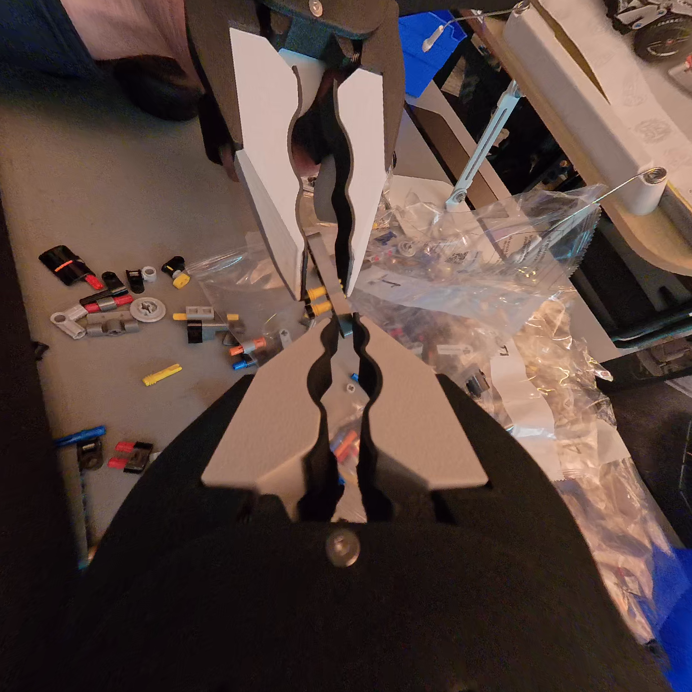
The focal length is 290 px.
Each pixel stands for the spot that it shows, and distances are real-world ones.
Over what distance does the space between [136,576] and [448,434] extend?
0.069 m

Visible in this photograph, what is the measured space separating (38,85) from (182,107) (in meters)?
0.096

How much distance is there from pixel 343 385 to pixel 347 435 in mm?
39

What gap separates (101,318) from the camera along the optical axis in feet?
0.569

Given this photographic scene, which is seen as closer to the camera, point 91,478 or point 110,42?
point 91,478

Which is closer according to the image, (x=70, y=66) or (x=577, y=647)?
(x=577, y=647)

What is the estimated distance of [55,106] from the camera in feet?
0.712

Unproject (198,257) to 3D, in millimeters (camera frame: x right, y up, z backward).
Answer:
(-112, 67, -220)

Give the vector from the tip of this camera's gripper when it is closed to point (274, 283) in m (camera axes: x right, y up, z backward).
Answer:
(-0.060, 0.037, -0.088)

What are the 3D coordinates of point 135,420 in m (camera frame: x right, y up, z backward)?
(-0.118, -0.042, -0.163)

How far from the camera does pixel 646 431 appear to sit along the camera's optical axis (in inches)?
13.82

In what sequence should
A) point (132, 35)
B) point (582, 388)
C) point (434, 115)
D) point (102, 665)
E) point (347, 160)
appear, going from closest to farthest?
point (102, 665), point (347, 160), point (132, 35), point (582, 388), point (434, 115)

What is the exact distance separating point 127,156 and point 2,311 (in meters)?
0.156

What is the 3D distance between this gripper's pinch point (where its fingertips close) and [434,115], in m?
0.600

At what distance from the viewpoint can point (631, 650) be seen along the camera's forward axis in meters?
0.042

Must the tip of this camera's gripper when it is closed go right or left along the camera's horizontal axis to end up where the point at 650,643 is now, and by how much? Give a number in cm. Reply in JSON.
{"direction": "right", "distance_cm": 23.4}

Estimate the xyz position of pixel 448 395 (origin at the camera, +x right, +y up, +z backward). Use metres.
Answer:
(0.031, -0.015, -0.087)

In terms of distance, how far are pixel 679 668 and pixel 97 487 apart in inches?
17.26

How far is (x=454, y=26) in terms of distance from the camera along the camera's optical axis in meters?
0.456

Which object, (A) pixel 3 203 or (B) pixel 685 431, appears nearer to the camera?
(A) pixel 3 203

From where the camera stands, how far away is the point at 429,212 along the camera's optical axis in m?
0.375

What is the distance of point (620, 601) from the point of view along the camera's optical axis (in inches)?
8.99

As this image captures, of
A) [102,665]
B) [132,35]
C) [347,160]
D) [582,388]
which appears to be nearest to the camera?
[102,665]

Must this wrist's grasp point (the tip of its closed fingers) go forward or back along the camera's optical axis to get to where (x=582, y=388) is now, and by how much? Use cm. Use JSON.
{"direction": "forward", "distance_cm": 15.7}

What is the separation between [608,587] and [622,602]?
11mm

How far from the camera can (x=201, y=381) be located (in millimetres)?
186

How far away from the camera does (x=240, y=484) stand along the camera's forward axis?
0.063m
